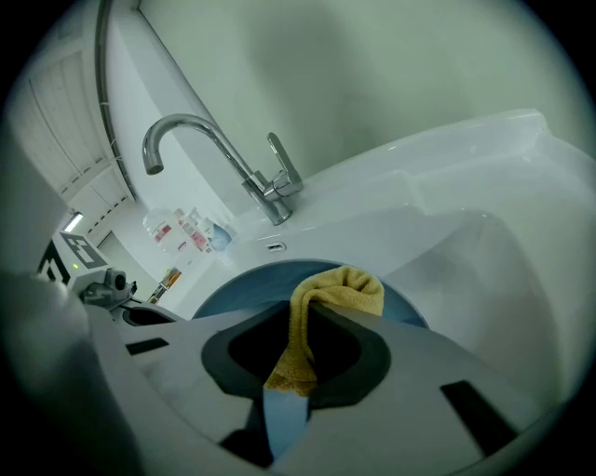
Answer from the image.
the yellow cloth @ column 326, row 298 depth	10.0cm
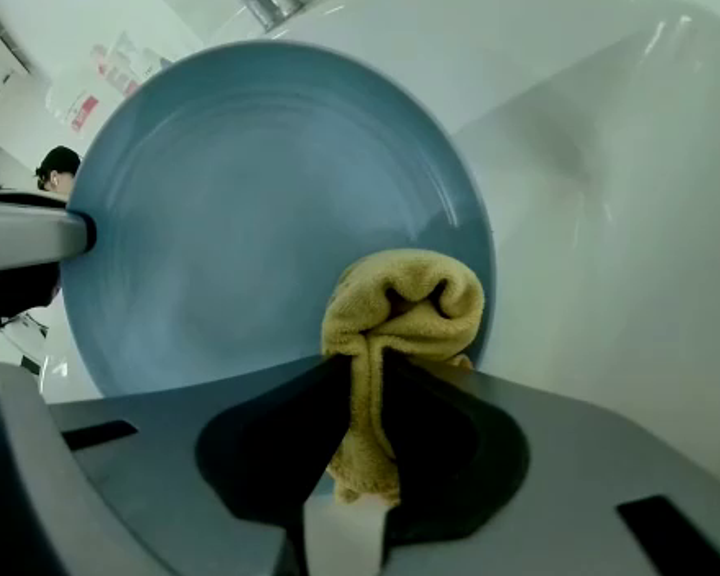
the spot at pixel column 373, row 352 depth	10.4cm
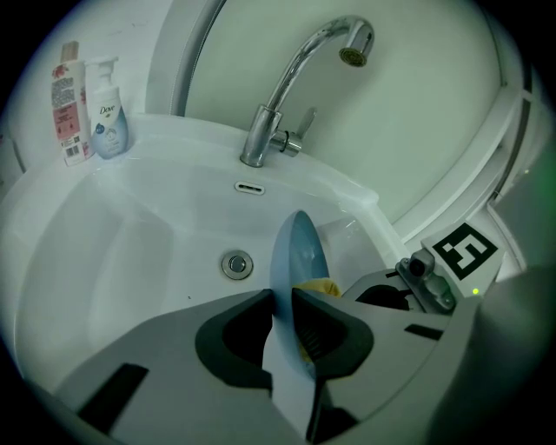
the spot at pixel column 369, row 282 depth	13.4cm
